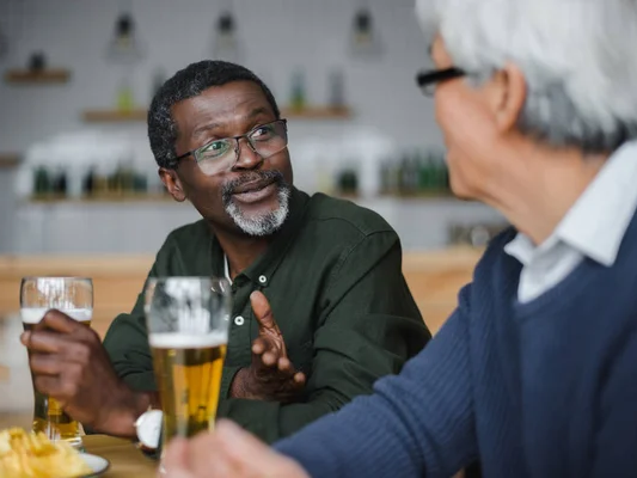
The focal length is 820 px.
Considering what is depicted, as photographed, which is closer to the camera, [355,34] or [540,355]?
[540,355]

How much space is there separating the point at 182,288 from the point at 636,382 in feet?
1.55

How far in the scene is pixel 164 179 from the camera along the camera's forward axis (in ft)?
5.99

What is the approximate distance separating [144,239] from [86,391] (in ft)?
16.1

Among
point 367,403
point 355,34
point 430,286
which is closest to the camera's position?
point 367,403

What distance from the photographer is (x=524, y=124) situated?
81 cm

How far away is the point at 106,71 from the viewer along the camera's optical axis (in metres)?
5.77

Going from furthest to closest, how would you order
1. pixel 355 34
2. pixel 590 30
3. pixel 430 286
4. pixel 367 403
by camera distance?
pixel 355 34, pixel 430 286, pixel 367 403, pixel 590 30

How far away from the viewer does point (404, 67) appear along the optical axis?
5.79m

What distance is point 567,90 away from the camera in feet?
2.59

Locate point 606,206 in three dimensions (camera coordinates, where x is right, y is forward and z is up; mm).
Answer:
(274, 782, 31)

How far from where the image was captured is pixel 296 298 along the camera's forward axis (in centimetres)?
154

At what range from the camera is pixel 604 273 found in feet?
2.60

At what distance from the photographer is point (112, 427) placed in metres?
1.11

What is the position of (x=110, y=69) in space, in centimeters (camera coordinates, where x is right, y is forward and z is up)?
(-148, 577, 120)

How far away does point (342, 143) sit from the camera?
5.77 m

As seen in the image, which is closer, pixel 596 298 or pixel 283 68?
pixel 596 298

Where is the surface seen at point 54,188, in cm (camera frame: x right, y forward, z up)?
(-185, 569, 36)

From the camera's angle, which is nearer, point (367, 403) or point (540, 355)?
point (540, 355)

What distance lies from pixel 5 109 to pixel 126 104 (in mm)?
932

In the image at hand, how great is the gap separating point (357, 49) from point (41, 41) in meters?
2.27

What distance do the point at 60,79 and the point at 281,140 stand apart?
4.57 metres

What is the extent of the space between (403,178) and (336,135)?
562 mm
